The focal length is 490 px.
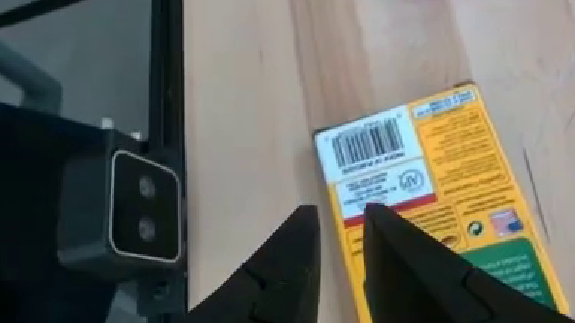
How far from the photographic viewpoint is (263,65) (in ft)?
0.81

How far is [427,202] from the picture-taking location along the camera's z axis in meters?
0.19

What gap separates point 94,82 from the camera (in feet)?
4.46

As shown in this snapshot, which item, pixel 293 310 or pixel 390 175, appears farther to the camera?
pixel 390 175

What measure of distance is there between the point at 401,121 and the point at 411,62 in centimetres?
3.5

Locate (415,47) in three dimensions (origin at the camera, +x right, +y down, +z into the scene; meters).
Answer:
(0.059, -0.053, 0.221)

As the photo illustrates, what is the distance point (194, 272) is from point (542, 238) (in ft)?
0.48

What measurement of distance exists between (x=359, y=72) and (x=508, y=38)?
6.7cm

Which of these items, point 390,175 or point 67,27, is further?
point 67,27

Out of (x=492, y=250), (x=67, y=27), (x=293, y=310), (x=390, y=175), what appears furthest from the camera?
(x=67, y=27)

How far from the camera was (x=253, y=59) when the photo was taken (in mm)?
251

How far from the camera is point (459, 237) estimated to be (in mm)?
180

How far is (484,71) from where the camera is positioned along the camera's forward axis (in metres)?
0.21

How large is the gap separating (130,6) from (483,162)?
140.1cm

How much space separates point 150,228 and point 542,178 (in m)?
0.16

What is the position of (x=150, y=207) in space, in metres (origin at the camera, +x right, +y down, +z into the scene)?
(-0.058, 0.019, 0.207)

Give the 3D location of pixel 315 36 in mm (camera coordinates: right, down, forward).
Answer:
(14, -62, 242)

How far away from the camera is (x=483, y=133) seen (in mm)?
189

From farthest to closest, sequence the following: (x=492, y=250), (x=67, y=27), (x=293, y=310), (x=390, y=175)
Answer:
(x=67, y=27), (x=390, y=175), (x=492, y=250), (x=293, y=310)

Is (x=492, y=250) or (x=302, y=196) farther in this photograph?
(x=302, y=196)

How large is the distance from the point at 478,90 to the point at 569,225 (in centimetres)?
6.2

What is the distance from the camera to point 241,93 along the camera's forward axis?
0.25 m

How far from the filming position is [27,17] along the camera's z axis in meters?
1.56
